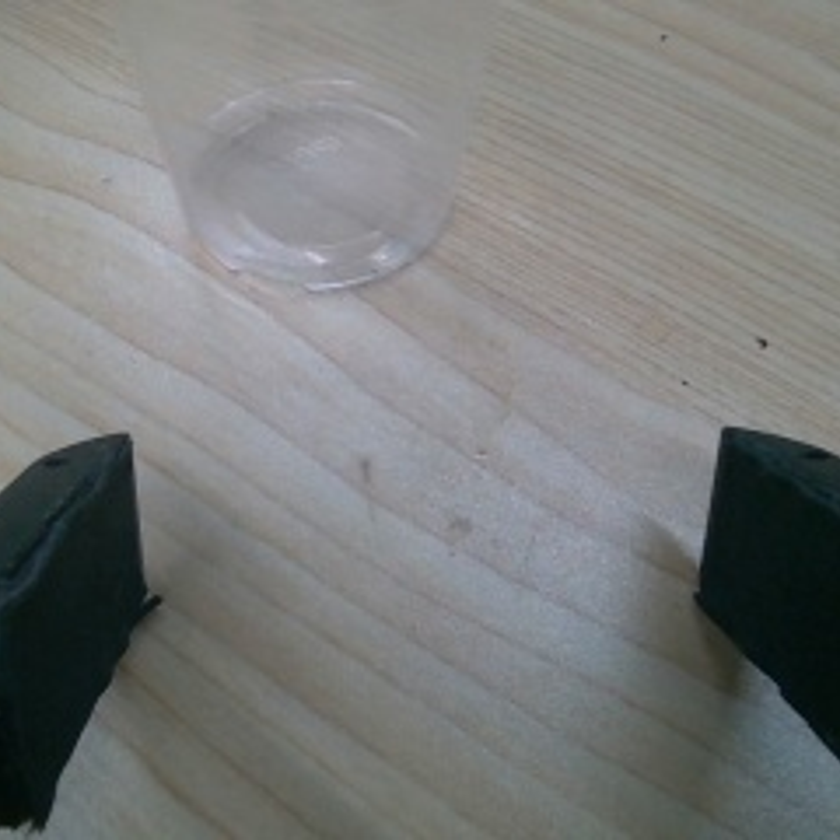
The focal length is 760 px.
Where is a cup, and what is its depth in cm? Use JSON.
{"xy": [309, 96], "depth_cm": 9.8}
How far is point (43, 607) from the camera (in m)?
0.063
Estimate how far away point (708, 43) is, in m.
0.158
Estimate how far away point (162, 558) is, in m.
0.105
